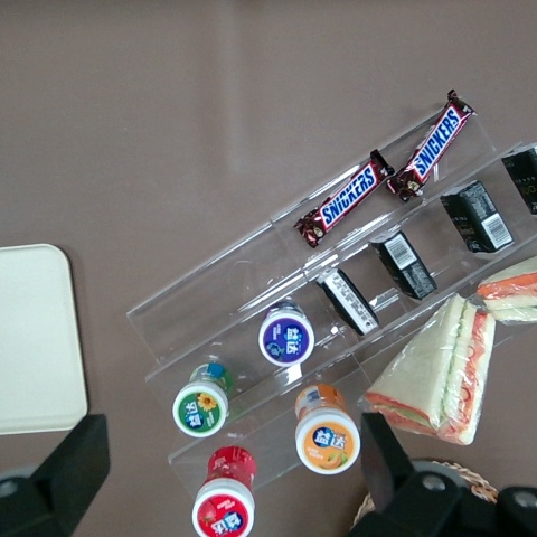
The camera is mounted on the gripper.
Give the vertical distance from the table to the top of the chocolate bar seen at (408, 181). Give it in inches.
About 1.6 in.
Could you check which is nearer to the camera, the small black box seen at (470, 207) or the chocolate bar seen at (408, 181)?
The small black box.
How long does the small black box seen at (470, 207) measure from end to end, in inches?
About 3.0 in.
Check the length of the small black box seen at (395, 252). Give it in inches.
About 2.9 in.
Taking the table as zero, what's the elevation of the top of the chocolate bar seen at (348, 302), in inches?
About 5.6 in.
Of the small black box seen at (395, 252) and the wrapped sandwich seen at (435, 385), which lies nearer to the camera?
The wrapped sandwich.
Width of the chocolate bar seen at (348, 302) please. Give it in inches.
About 1.2 in.
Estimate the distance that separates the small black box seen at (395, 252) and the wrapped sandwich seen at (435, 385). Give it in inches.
About 5.6 in.
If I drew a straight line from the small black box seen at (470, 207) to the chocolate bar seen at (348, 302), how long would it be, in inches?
About 6.2 in.
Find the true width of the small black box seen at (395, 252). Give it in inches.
About 1.4 in.
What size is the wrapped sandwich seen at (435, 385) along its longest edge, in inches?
About 5.3 in.
